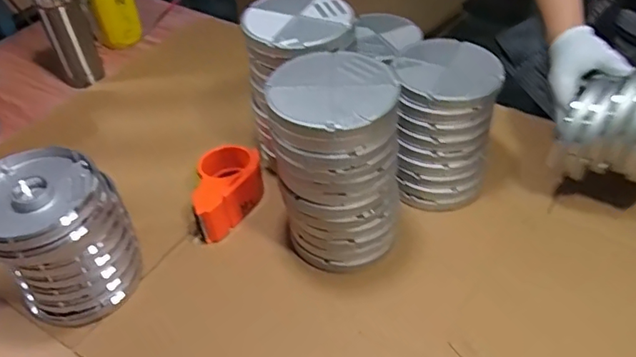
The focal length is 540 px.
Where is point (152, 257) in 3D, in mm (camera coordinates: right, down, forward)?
(-211, 101, 686)

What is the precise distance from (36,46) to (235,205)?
0.699 meters

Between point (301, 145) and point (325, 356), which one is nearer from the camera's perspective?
point (301, 145)

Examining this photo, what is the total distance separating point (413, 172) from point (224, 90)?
38.7 centimetres

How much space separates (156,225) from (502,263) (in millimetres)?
447

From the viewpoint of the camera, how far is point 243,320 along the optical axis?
25.38 inches

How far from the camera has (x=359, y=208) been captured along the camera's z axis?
1.962 ft

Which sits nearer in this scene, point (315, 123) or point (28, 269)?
point (315, 123)

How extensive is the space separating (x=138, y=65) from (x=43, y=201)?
1.896 feet

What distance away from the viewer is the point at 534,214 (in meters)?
0.707

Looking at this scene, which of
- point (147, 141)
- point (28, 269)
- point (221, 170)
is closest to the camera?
point (28, 269)

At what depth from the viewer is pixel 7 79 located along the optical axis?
0.949 m

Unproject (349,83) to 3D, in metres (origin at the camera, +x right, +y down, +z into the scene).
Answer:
(0.031, -0.095, 0.542)

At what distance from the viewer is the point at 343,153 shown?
1.745 ft

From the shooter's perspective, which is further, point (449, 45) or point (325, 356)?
point (449, 45)

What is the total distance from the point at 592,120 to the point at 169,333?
55.5 centimetres

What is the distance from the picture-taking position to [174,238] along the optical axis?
27.80 inches

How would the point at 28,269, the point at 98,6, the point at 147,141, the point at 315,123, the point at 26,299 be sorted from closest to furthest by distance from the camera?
the point at 315,123 → the point at 28,269 → the point at 26,299 → the point at 147,141 → the point at 98,6

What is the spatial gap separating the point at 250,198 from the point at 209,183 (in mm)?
71

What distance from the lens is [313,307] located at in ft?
2.114

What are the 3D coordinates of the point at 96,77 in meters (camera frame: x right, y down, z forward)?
(-0.410, -0.187, 0.997)

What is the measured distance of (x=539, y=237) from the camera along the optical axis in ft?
2.244

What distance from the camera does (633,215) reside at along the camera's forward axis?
703mm
